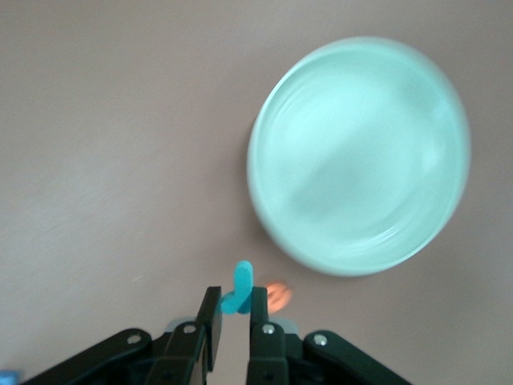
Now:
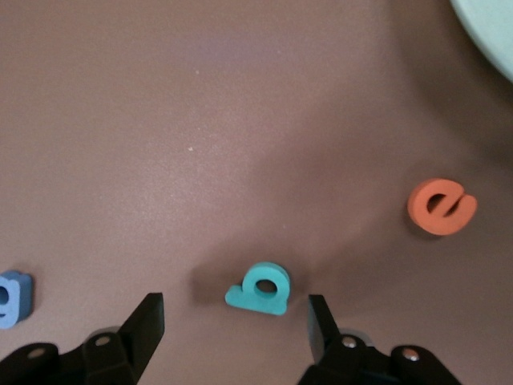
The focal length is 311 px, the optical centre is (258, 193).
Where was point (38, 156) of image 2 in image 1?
[23, 290]
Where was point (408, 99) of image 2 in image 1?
[253, 246]
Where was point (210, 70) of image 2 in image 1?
[145, 234]
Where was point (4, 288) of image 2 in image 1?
out of view
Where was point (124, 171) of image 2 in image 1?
[91, 294]
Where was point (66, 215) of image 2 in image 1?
[46, 326]
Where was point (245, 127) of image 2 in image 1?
[168, 265]
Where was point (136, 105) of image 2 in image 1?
[98, 255]
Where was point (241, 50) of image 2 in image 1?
[163, 223]
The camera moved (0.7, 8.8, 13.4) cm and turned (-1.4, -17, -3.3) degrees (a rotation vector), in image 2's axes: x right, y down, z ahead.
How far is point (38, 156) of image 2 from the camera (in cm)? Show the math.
In image 1: (23, 290)
Lens distortion: small
Corrected for the turn = (23, 290) rotated by (1.4, 17, 3.3) degrees = (141, 259)
Shift in x = 141 - 38 = 103 px
Pixels from centre = 141 - 258 = -117 px
Depth = (focal length * move right - pixels from centre * move ahead) / shift = (311 * 0.7 - (-117) * 13.4) / 103 = (217.7 - (-1567.8)) / 103 = 1785.5 / 103 = 17.3 cm
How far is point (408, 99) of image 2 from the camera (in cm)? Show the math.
In image 1: (253, 246)
Lens distortion: small
Corrected for the turn = (253, 246) rotated by (1.4, 17, 3.3) degrees = (344, 242)
Shift in y = 242 - 99 = 143 px
Pixels from centre = 242 - 193 = 49 px
Depth = (focal length * move down - pixels from centre * move ahead) / shift = (311 * 8.8 - 49 * 13.4) / 143 = (2736.8 - 656.6) / 143 = 2080.2 / 143 = 14.5 cm
